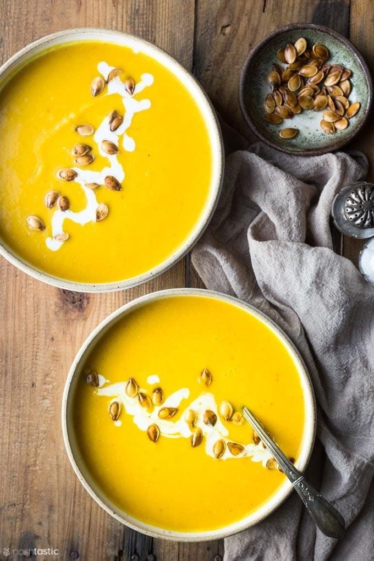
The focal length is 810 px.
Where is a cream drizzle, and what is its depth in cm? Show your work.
Position in the image: (113, 159)
Opposite edges: (55, 250), (144, 73)
Size in pixels = √((144 − 55)² + (250 − 73)²) = 198 px
Physical size ≈ 13.5 cm
Distance = focal length × physical size / size in pixels = 810 × 13.5 / 198 = 55.2 cm
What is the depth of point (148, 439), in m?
0.568
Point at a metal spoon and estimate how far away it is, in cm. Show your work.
Position in the image: (302, 487)
Opposite edges: (242, 408), (341, 536)
Size in pixels = √((341 − 242)² + (536 − 408)²) = 162 px
Physical size ≈ 10.8 cm
Distance = focal length × physical size / size in pixels = 810 × 10.8 / 162 = 54.0 cm
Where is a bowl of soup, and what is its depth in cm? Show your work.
Position in the image: (185, 414)
Opposite edges: (141, 531), (230, 298)
Size in pixels = √((230 − 141)² + (531 − 298)²) = 249 px
Physical size ≈ 17.5 cm
Distance = focal length × physical size / size in pixels = 810 × 17.5 / 249 = 56.9 cm
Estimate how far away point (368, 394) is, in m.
0.582
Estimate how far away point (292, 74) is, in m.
0.601
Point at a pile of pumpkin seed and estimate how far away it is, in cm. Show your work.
Position in the image: (308, 88)
Opposite edges: (274, 64), (350, 117)
Size in pixels = √((350 − 274)² + (117 − 64)²) = 93 px
Physical size ≈ 6.9 cm
Distance = focal length × physical size / size in pixels = 810 × 6.9 / 93 = 60.1 cm
